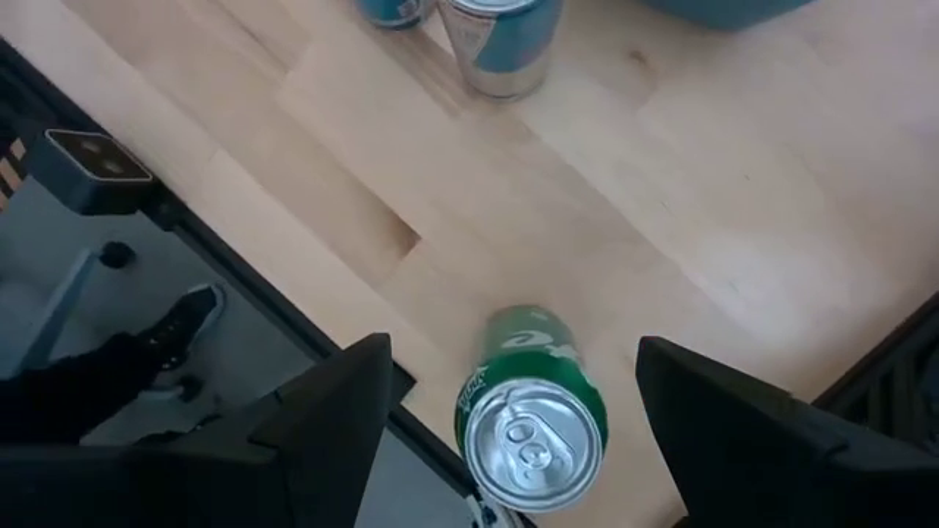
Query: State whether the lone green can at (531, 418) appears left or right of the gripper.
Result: Right
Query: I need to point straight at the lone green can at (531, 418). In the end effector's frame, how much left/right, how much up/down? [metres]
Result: Right by 0.013m; down by 0.061m
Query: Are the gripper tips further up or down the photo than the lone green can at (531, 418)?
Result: Up
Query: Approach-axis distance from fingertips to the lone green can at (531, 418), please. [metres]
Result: 0.053m
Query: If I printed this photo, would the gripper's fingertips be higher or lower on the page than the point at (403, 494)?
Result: Higher
